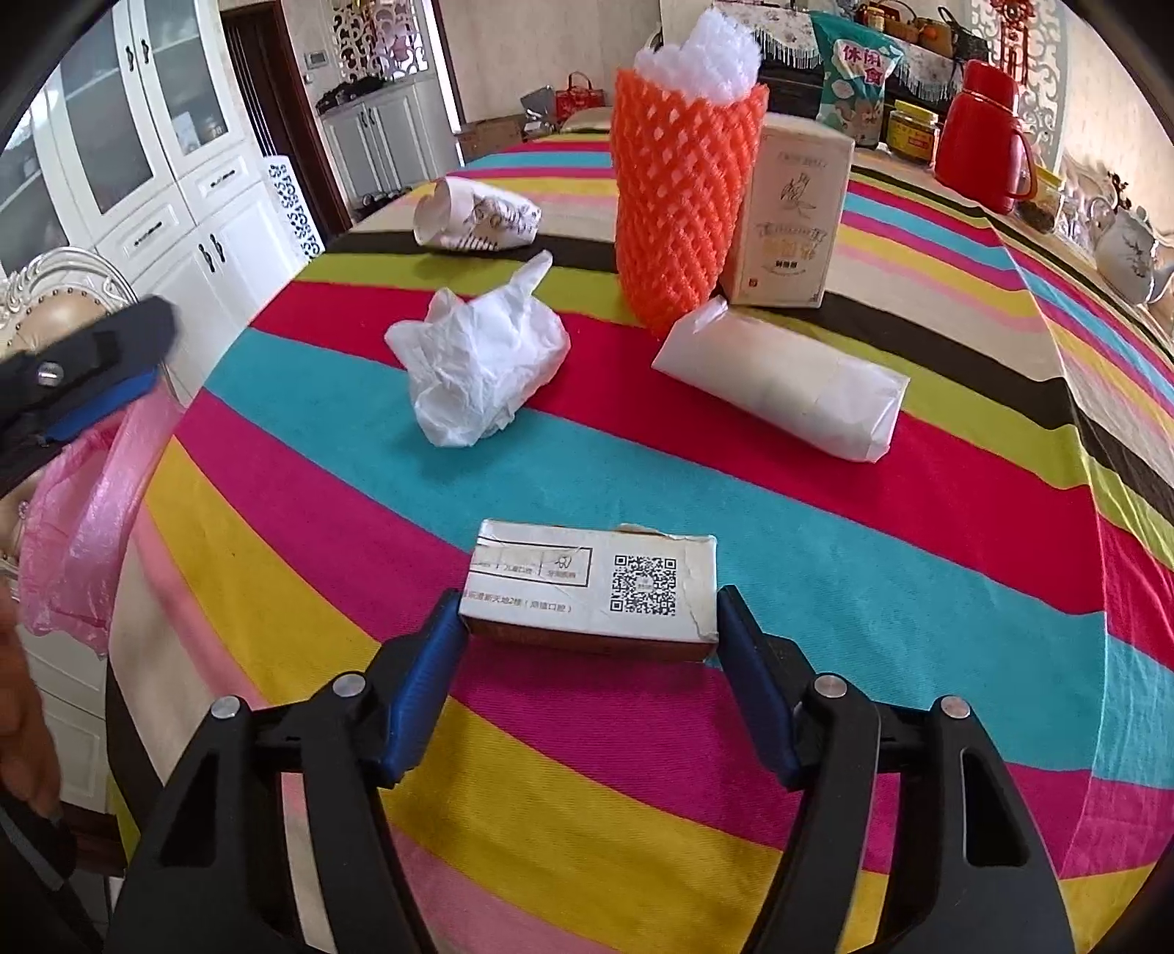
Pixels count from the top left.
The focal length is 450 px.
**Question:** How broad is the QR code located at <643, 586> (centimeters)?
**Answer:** Roughly 1.7 centimeters.

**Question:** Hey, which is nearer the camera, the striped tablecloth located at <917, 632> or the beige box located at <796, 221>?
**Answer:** The striped tablecloth.

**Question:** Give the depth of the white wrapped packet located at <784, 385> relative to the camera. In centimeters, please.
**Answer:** Roughly 14.7 centimeters.

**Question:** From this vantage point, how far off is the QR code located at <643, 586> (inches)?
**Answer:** Roughly 4.4 inches.

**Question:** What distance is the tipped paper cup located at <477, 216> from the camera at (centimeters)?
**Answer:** Roughly 24.7 centimeters.

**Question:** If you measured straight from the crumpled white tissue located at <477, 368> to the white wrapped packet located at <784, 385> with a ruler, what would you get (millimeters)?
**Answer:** Roughly 107 millimeters.

